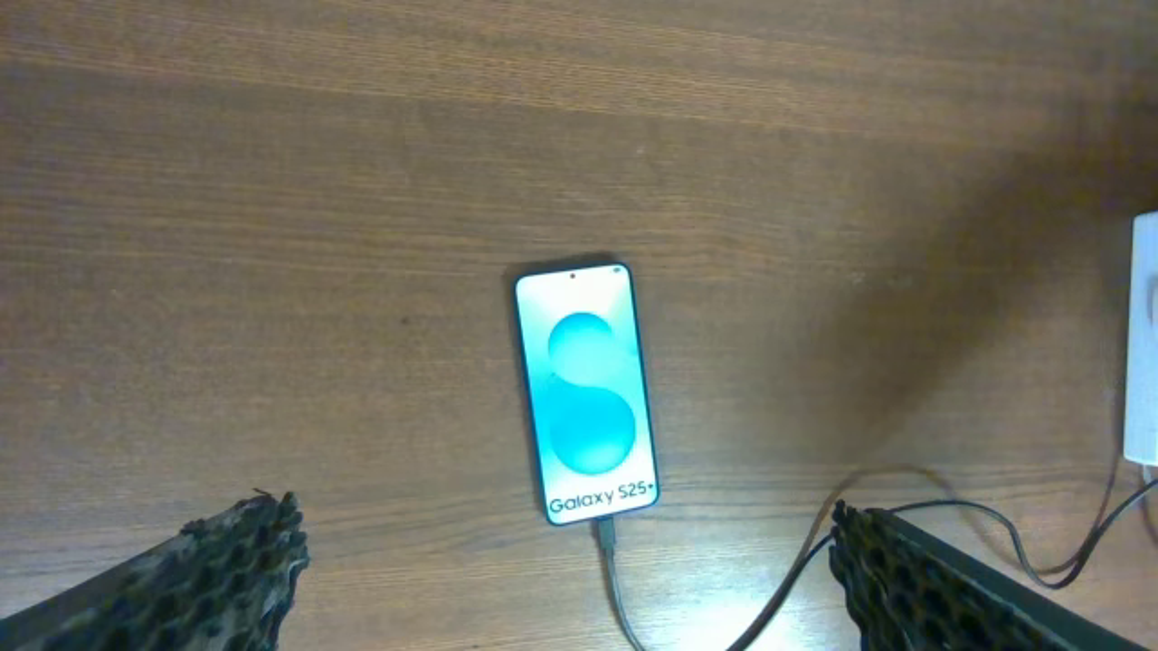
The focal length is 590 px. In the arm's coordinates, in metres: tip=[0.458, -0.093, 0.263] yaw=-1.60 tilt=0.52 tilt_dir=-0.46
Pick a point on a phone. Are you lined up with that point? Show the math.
Phone: at (572, 301)
Spot straight below the gripper: (473, 388)
Gap right in the image ≈ 0.059 m
Gap up in the image ≈ 0.054 m
Image right, in the arm's axes = (cos(yaw), sin(yaw)) = (cos(-1.60), sin(-1.60)) = (-0.029, -1.000)
Image up, in the arm's axes = (-sin(yaw), cos(yaw)) = (1.000, -0.029)
Move = gap right × image right + gap up × image up = 0.059 × (-0.029, -1.000) + 0.054 × (1.000, -0.029) = (0.052, -0.061) m
Target = tip + move = (0.458, -0.093) + (0.052, -0.061) = (0.510, -0.154) m
Distance to move = √(0.052² + (-0.061)²) = 0.080 m
Lined up (within 0.02 m)? 0.080 ≥ 0.02, so no
